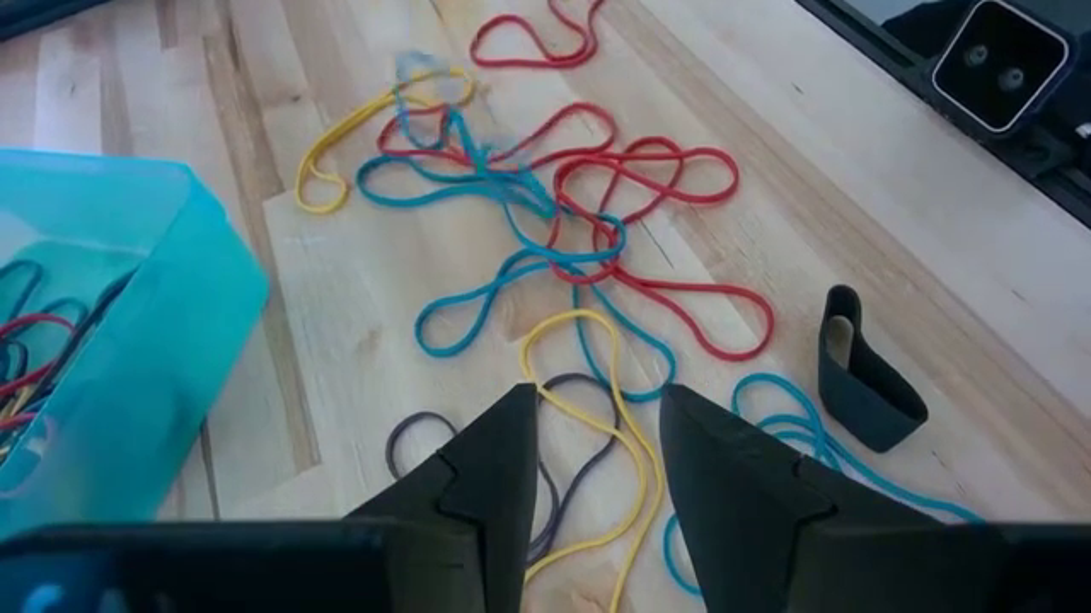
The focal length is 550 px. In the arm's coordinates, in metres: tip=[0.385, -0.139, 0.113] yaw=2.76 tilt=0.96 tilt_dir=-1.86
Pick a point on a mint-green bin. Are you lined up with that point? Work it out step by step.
Mint-green bin: pixel (104, 215)
Spot straight below the gripper: (619, 528)
Gap right in the picture ~ -0.233 m
Gap up in the picture ~ 0.140 m
Picture right, in the arm's axes = (cos(yaw), sin(yaw)) = (cos(2.76), sin(2.76)) = (-0.928, 0.372)
Picture up, in the arm's axes = (-sin(yaw), cos(yaw)) = (-0.372, -0.928)
Move = gap right * picture right + gap up * picture up = -0.233 * (-0.928, 0.372) + 0.140 * (-0.372, -0.928) = (0.164, -0.217) m
Goal = tip + move = (0.385, -0.139) + (0.164, -0.217) = (0.549, -0.356) m
Distance to move = sqrt(0.164**2 + (-0.217)**2) = 0.272 m
Lined up (within 0.02 m)? 0.272 >= 0.02, so no
